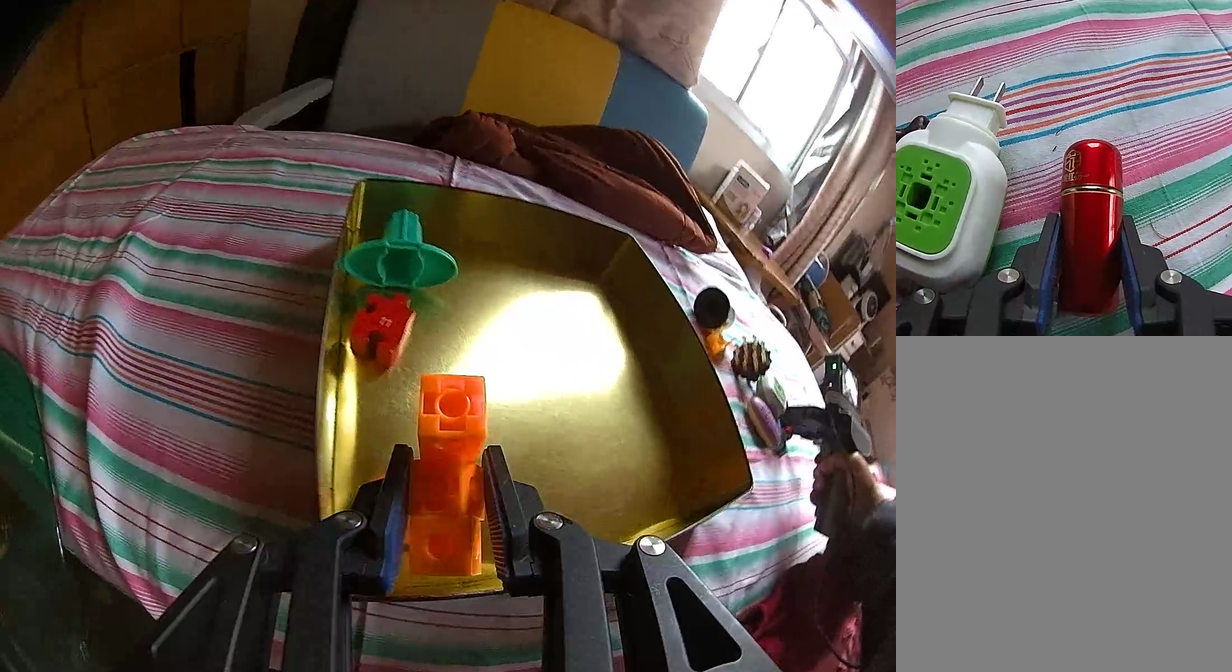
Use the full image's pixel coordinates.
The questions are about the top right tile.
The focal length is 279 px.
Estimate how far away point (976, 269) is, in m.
0.082
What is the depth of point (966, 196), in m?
0.085
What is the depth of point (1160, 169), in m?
0.139
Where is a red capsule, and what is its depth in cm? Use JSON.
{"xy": [1091, 196], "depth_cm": 10.6}
